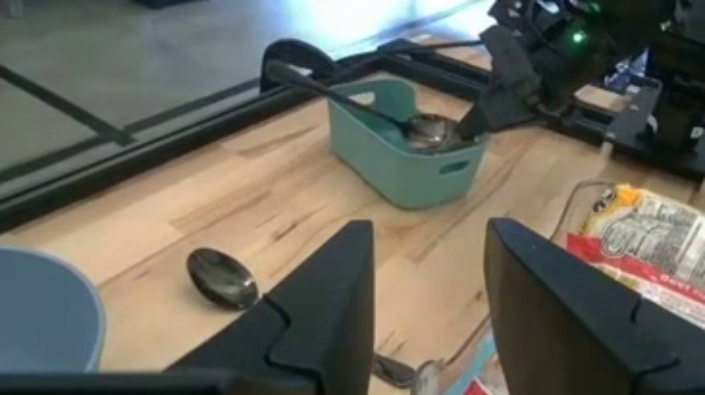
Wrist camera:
wrist image vertical delta from the gripper's centerline to the spoon at (226, 282): Down: 6.8in.
the spoon at (226, 282) lateral side vs the fingertips: Left.
forward reach from the gripper tips to the spoon at (226, 282): 10.1in.
